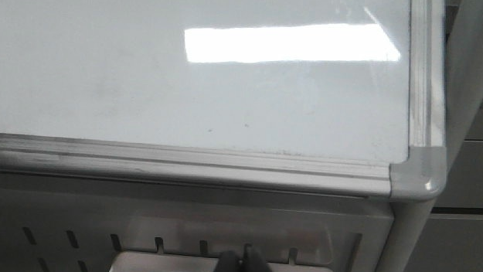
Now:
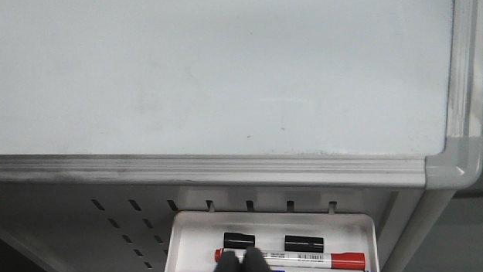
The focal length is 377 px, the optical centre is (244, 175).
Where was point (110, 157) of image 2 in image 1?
[54, 139]
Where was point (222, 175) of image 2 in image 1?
[177, 168]
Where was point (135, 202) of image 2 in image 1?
[73, 235]
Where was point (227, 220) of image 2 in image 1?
[176, 268]
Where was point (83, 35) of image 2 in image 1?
[55, 19]
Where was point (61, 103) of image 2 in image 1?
[14, 80]
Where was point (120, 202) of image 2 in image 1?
[57, 233]
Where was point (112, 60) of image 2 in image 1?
[79, 44]
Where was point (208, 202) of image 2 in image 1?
[157, 239]
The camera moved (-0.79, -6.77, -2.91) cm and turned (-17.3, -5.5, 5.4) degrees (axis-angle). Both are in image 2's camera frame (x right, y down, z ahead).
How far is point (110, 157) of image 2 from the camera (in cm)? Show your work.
Same point in image 1: (54, 139)
Lens distortion: small
With the camera's turn undone = (54, 139) rotated by (17.3, 5.5, -5.4) degrees = (78, 39)
Parallax in y = 39 − 157 = -118 px
Pixels from centre = 39 − 175 = -136 px
Depth = (focal length × move down − pixels from centre × move ahead) ÷ parallax = (377 × (-6.77) − (-136) × (-2.91)) ÷ (-118) = (-2552.29 − 395.76) ÷ (-118) = -2948.05 ÷ (-118) = 25.0 cm
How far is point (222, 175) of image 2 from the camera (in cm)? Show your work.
Same point in image 1: (177, 168)
Lens distortion: small
With the camera's turn undone = (177, 168) rotated by (17.3, 5.5, -5.4) degrees = (206, 56)
Parallax in y = 56 − 175 = -119 px
Pixels from centre = 56 − 175 = -119 px
Depth = (focal length × move down − pixels from centre × move ahead) ÷ parallax = (377 × (-6.77) − (-119) × (-2.91)) ÷ (-119) = (-2552.29 − 346.29) ÷ (-119) = -2898.58 ÷ (-119) = 24.4 cm
